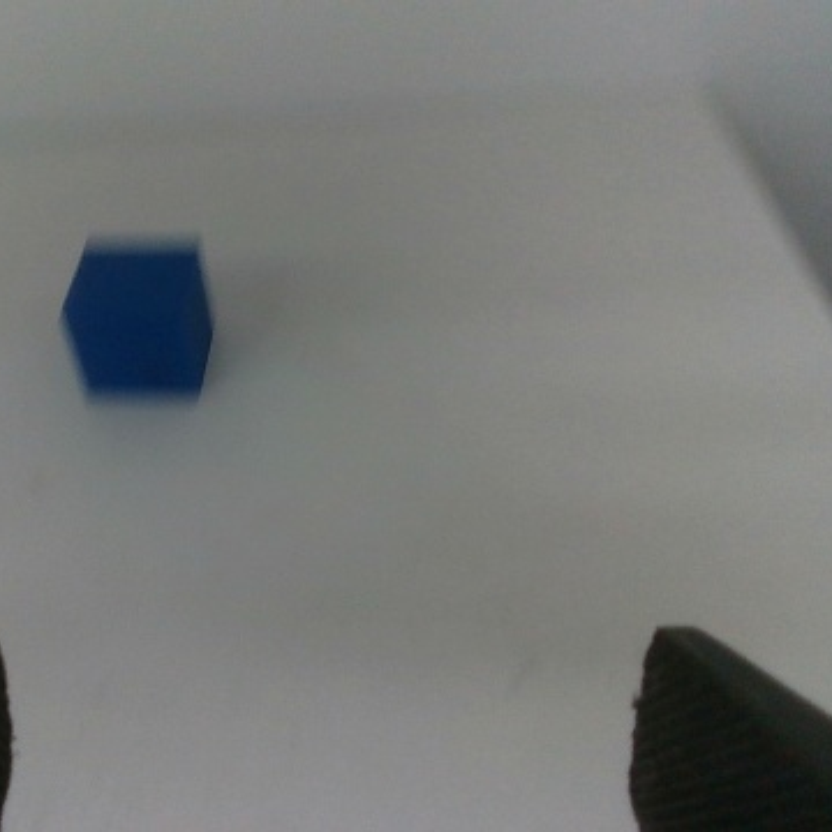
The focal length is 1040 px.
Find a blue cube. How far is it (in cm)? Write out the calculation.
Position in the image: (137, 315)
Edge pixels: (137, 246), (137, 394)
Apparent size = 394 - 246 = 148 px
Physical size ≈ 6.2 cm
Depth = focal length * physical size / apparent size = 1040 * 6.2 / 148 = 43.6 cm
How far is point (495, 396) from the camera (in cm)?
42.4
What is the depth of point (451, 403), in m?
0.424
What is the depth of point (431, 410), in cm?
42.3
